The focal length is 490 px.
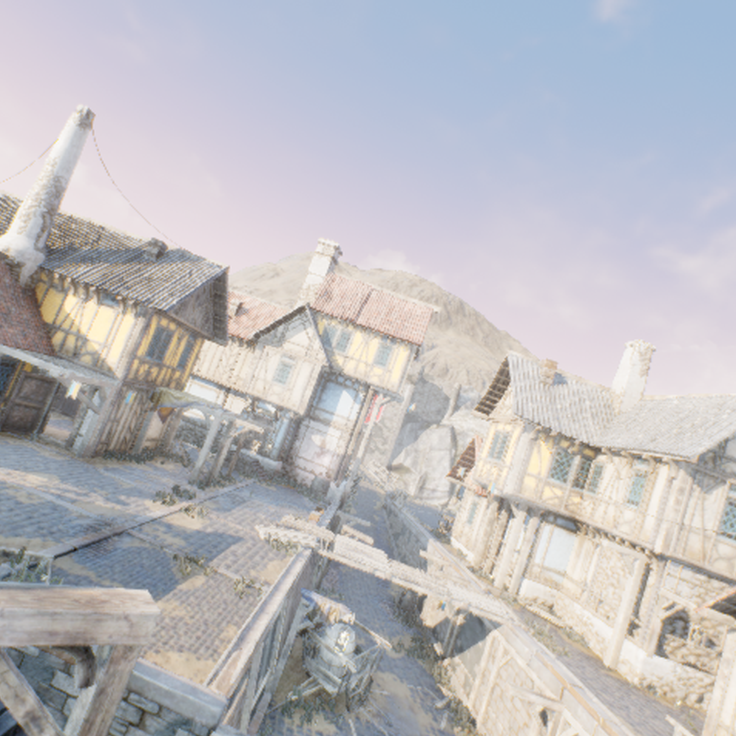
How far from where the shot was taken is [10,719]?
265 inches

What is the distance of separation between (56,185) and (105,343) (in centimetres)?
622

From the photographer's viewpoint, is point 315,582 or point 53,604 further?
point 315,582

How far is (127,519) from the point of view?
42.2 feet

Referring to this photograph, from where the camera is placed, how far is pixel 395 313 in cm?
2995

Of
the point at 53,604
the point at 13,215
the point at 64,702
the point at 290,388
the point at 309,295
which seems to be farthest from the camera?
the point at 309,295

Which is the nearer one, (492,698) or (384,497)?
(492,698)

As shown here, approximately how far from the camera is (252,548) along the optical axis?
1445cm

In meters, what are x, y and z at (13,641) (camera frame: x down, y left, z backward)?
(1.35, 1.76, -2.38)

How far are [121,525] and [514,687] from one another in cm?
1064

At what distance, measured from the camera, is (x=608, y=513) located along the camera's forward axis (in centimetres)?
1890

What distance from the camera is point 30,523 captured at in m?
10.4

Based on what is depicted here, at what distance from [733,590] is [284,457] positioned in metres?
20.9

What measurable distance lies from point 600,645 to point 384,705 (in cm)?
774

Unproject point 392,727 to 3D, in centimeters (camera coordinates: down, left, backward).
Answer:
(1032, -66, -1442)

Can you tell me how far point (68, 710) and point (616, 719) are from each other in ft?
39.0

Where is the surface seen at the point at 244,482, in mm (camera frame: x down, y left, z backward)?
(5455, 5965, -23436)

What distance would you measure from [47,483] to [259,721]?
27.1 ft

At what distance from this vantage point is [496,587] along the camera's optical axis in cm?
2058

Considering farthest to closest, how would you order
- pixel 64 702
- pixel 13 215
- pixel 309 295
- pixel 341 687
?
pixel 309 295
pixel 13 215
pixel 341 687
pixel 64 702

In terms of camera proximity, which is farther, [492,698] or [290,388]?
[290,388]

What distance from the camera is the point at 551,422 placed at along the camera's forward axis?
20551 mm

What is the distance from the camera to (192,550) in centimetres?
1250
